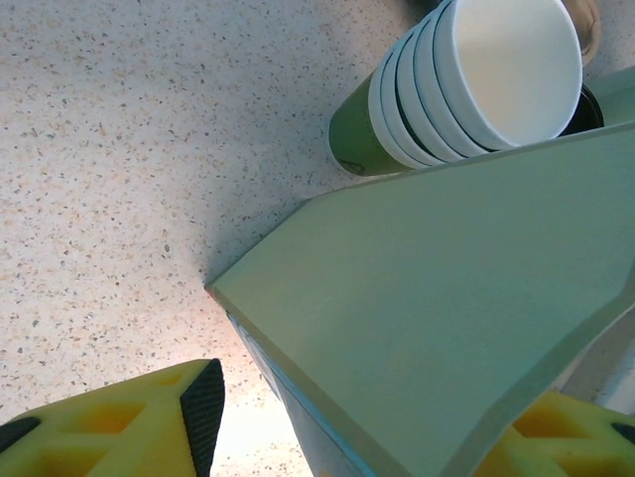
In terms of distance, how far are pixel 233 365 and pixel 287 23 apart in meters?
0.28

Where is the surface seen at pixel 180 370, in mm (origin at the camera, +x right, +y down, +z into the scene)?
(-30, 29, 83)

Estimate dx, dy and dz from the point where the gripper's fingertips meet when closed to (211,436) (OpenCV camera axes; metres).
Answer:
(-0.026, 0.011, -0.005)

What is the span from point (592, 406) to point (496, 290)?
25mm

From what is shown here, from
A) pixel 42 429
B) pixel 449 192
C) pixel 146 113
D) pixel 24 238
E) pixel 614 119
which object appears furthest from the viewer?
pixel 614 119

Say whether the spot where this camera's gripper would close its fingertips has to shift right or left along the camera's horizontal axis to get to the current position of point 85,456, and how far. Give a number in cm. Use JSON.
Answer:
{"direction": "left", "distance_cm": 3.6}

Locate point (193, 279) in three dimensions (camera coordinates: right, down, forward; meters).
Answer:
(-0.093, 0.031, 0.291)

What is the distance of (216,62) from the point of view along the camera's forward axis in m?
0.30

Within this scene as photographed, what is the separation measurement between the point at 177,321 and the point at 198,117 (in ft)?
0.51

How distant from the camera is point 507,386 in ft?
0.20

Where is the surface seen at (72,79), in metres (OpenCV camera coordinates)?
(-0.168, -0.108, 0.263)

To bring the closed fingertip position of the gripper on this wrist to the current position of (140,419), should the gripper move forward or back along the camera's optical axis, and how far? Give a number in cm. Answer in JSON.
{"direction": "back", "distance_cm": 2.9}

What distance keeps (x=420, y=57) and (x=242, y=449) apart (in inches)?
11.86

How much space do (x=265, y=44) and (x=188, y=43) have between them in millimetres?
61

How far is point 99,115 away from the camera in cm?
26.9

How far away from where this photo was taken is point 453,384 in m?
0.07

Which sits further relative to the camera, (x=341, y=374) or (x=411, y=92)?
(x=411, y=92)

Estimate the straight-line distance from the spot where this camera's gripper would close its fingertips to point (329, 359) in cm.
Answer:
0.5

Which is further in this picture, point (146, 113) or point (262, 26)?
point (262, 26)

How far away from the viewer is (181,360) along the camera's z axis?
0.29 m

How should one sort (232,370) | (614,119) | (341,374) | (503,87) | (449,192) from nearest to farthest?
(341,374)
(449,192)
(503,87)
(232,370)
(614,119)

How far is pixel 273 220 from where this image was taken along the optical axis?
1.036 feet

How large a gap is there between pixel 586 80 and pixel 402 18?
0.881 ft

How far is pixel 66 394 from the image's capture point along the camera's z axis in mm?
258

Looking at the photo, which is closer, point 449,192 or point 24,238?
point 449,192

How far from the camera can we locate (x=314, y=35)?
1.086 ft

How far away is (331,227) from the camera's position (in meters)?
0.19
